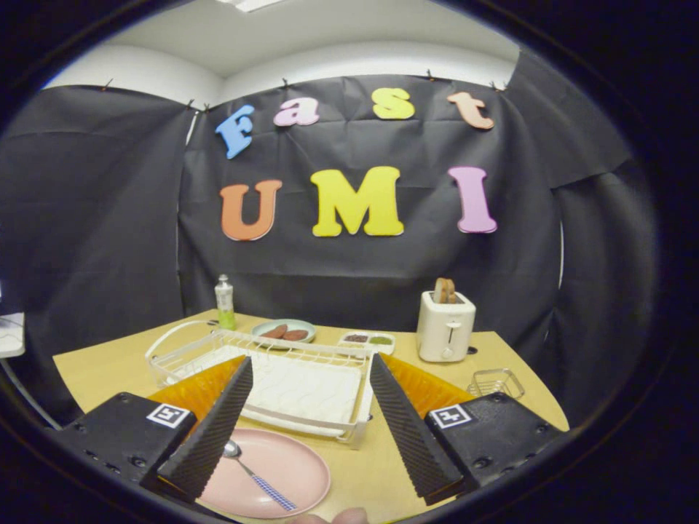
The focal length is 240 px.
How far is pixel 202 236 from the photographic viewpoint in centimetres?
93.2

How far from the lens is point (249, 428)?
224 mm

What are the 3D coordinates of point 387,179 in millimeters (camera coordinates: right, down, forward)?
(159, -369, 861)

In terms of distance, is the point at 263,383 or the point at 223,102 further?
the point at 223,102

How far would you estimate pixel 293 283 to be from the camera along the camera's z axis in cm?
91.9

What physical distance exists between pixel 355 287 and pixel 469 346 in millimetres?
484

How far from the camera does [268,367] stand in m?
0.46

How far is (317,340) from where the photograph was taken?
0.69 m

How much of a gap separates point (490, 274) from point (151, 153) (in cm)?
161.1

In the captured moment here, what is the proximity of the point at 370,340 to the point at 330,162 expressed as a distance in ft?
2.56

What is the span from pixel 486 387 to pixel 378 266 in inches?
24.29

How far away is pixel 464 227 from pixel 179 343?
109.2 cm

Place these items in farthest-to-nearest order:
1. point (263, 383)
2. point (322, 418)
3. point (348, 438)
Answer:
point (263, 383), point (322, 418), point (348, 438)

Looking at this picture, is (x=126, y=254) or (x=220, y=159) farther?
(x=220, y=159)

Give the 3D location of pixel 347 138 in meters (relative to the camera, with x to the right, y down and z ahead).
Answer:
(0.013, -0.597, 0.863)

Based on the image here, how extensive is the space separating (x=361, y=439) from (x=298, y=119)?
4.075ft

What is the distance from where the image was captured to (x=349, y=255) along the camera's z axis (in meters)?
0.89

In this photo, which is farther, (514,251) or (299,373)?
(514,251)

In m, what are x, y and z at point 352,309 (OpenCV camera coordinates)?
(0.015, 0.209, 0.887)

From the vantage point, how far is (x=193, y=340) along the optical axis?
1.873ft

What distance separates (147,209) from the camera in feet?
2.36

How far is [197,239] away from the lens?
930 mm

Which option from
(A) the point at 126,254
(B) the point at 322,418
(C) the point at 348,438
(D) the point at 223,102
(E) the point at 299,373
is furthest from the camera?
(D) the point at 223,102
